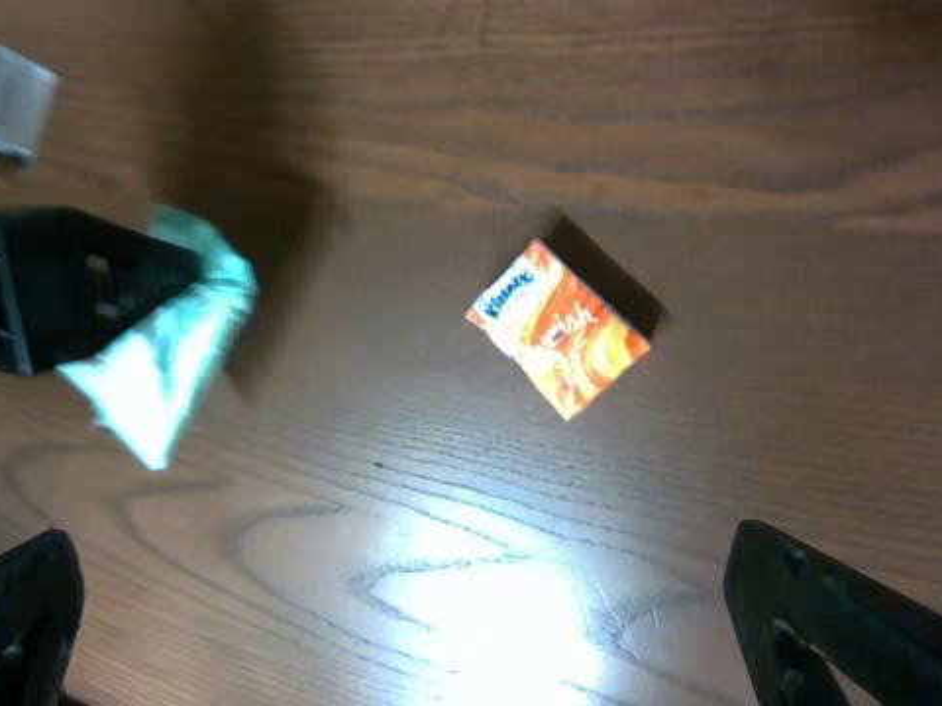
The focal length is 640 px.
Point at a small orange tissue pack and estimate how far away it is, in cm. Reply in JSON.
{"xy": [544, 316], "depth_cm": 29.5}
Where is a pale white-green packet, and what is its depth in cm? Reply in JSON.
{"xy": [144, 381], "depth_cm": 35.5}
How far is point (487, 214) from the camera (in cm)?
33.5
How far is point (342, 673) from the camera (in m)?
0.389
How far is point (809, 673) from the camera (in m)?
0.082
